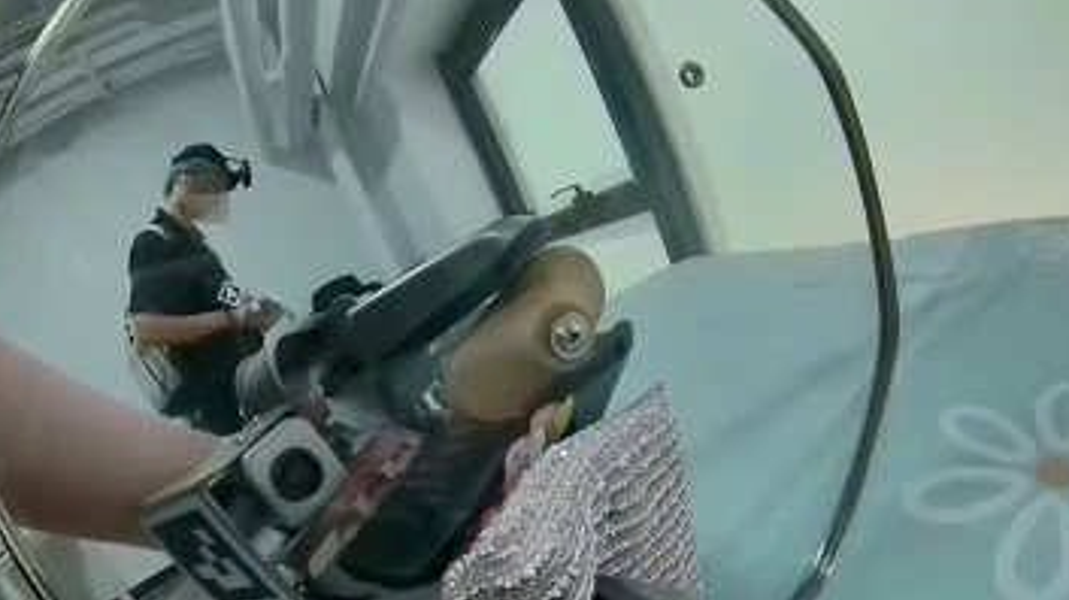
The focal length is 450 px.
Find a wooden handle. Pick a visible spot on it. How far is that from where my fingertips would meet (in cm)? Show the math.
Where the fingertips would meet: pixel (520, 570), depth ≈ 10.7 cm
Wooden handle: pixel (528, 340), depth ≈ 14.1 cm
Forward = object depth - fingertip depth = 14.1 - 10.7 = 3.4 cm
Right of the fingertips ≈ 0.1 cm
Down from the fingertips ≈ -5.8 cm
Total distance = √(forward² + right² + down²) = √(3.4² + 0.1² + (-5.8)²) = 6.7 cm
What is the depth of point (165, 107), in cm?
198.7
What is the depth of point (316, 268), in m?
2.678
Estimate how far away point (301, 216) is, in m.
2.592
